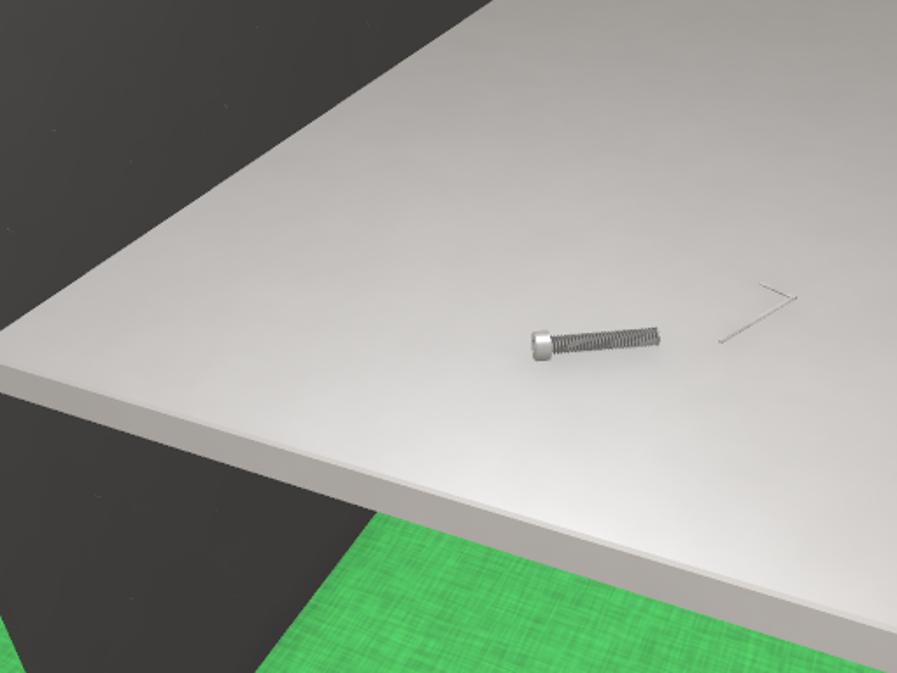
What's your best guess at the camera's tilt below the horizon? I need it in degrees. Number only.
34

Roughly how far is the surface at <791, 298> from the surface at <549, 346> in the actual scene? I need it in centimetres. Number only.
17.4

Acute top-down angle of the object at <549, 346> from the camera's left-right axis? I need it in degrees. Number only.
4

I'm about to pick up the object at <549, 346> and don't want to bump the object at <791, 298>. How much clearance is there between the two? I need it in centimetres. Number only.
3.9

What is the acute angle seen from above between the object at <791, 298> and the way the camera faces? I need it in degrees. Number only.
53

